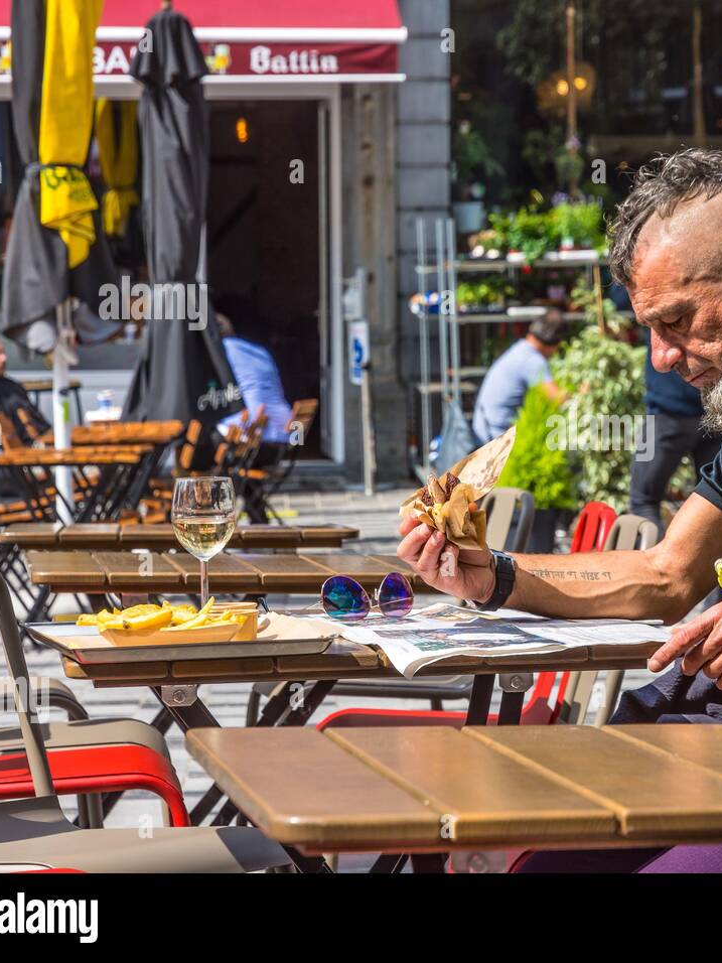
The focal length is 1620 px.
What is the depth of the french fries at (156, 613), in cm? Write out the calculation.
Endpoints: (76, 622), (257, 611)
Physical size ≈ 29.6 cm
Size in the image = √((257 − 76)² + (622 − 611)²) = 181 px
Distance = focal length × physical size ÷ size in the image = 1620 × 29.6 ÷ 181 = 264.9 cm
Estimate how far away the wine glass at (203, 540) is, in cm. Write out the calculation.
Endpoints: (203, 476), (203, 608)
Physical size ≈ 23.8 cm
Size in the image = 608 − 476 = 132 px
Distance = focal length × physical size ÷ size in the image = 1620 × 23.8 ÷ 132 = 292.1 cm
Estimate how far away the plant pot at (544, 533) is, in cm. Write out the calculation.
Endpoints: (550, 508), (538, 553)
Physical size ≈ 25.3 cm
Size in the image = √((550 − 538)² + (553 − 508)²) = 47 px
Distance = focal length × physical size ÷ size in the image = 1620 × 25.3 ÷ 47 = 872.0 cm
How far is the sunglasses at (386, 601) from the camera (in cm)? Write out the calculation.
Endpoints: (320, 599), (413, 594)
Physical size ≈ 17.3 cm
Size in the image = √((413 − 320)² + (599 − 594)²) = 93 px
Distance = focal length × physical size ÷ size in the image = 1620 × 17.3 ÷ 93 = 301.4 cm
